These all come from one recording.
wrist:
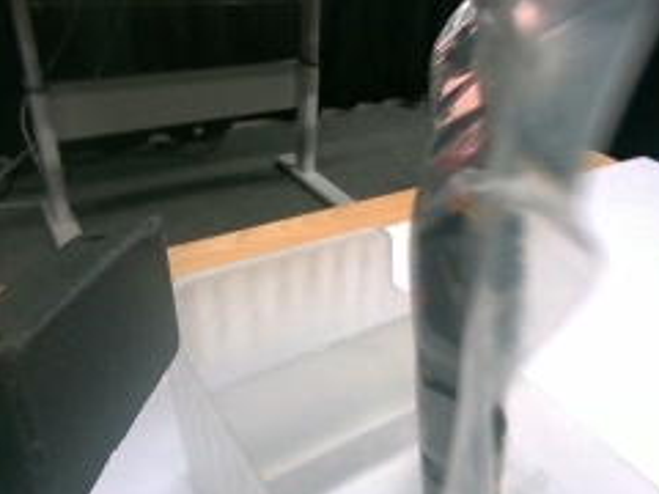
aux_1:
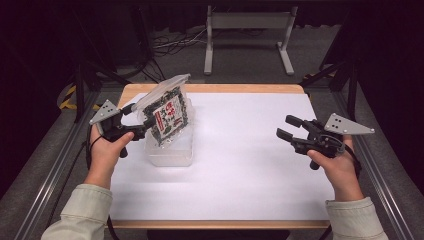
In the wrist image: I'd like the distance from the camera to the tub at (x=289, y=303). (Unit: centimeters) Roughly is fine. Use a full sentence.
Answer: The scene depth at the tub at (x=289, y=303) is 28cm.
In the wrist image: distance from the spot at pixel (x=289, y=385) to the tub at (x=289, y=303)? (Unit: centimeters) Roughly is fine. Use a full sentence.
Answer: The segment joining the spot at pixel (x=289, y=385) and the tub at (x=289, y=303) has a length of 4cm.
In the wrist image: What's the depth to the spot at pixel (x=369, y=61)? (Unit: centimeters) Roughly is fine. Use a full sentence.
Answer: The spot at pixel (x=369, y=61) lies at roughly 251cm from the camera.
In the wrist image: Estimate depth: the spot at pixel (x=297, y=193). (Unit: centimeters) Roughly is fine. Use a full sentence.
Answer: The estimated depth of the spot at pixel (x=297, y=193) from the camera is 194cm.
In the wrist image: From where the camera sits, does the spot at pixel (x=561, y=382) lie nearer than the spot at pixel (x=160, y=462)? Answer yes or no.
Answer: No.
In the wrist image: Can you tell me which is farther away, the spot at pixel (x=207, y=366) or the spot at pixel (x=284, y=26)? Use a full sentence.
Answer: In terms of distance to the camera, between the spot at pixel (x=207, y=366) and the spot at pixel (x=284, y=26) the larger belongs to the spot at pixel (x=284, y=26).
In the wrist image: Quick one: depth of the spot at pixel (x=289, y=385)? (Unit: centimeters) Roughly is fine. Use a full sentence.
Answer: The distance from the camera to the spot at pixel (x=289, y=385) comes out to 26cm.
